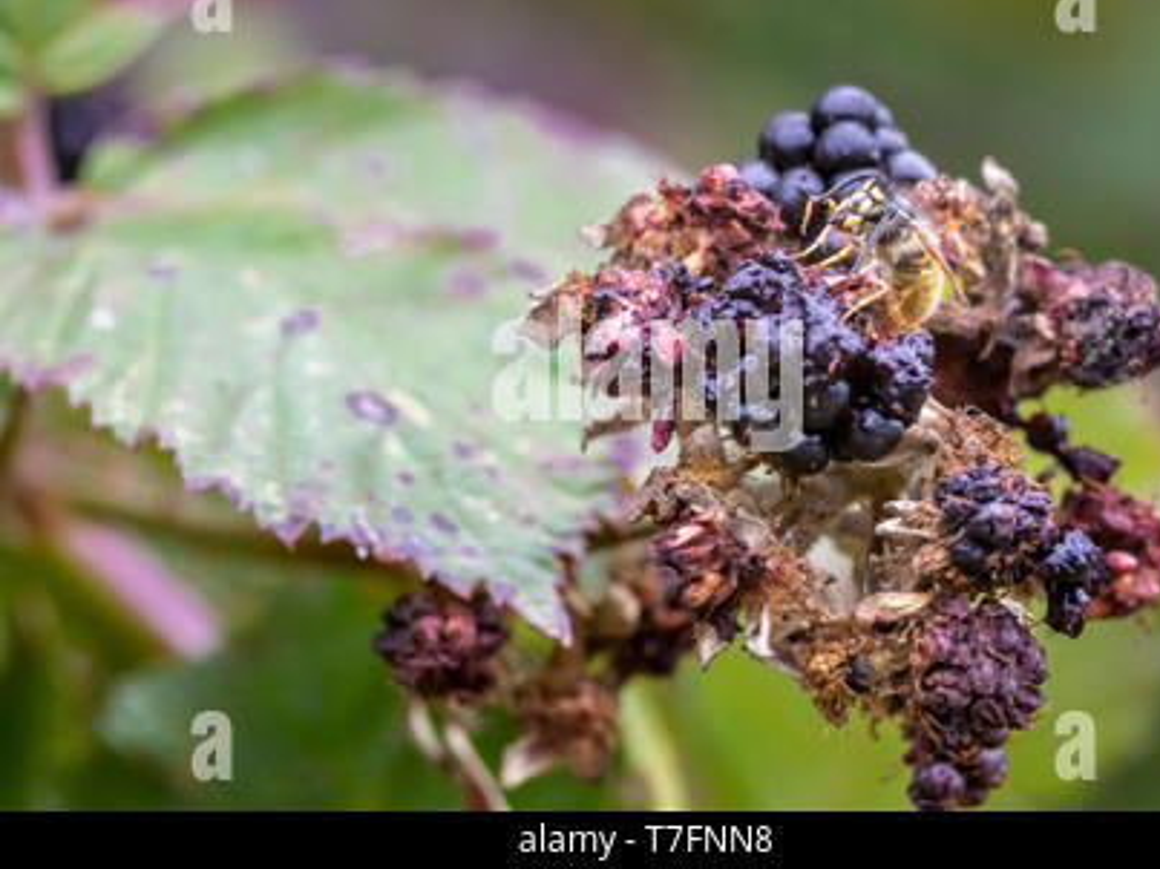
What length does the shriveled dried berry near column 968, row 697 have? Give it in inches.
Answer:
0.7
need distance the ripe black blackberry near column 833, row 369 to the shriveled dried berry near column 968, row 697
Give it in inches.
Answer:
1.1
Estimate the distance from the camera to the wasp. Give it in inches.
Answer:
8.9
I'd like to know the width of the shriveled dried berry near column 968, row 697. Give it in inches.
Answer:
0.4
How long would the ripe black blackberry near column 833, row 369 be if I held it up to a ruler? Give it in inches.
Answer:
0.7
